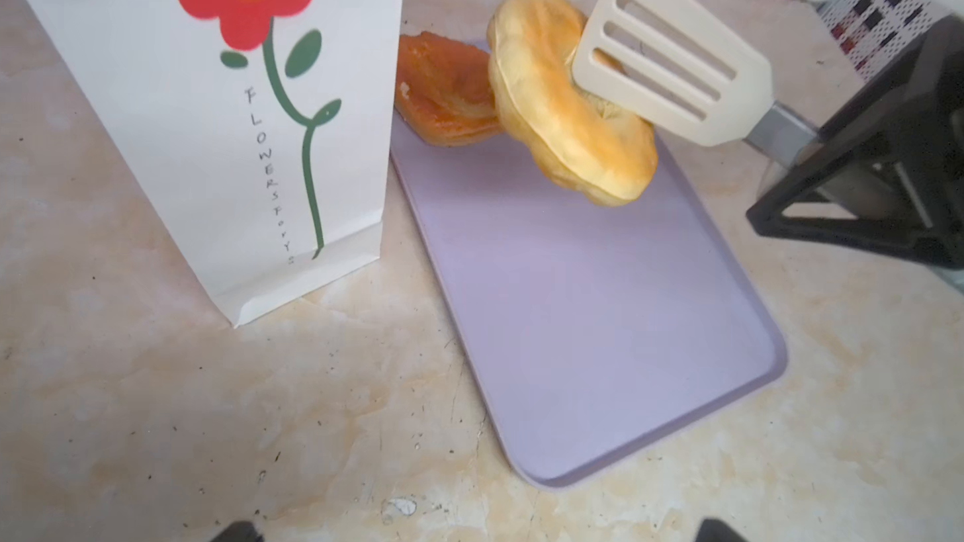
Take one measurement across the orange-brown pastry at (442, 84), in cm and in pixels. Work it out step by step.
True size ≈ 9.3 cm
Edges: (433, 33), (454, 146)
Size in the image = sqrt((454 - 433)^2 + (146 - 33)^2) = 115 px
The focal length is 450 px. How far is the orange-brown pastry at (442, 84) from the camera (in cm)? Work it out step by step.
Distance from the camera = focal length * true size / size in the image = 450 * 9.3 / 115 = 36.4 cm
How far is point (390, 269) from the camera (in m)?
0.33
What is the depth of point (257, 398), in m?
0.27
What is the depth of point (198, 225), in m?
0.20
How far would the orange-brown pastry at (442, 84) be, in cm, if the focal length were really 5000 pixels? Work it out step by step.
Distance from the camera = focal length * true size / size in the image = 5000 * 9.3 / 115 = 404.3 cm
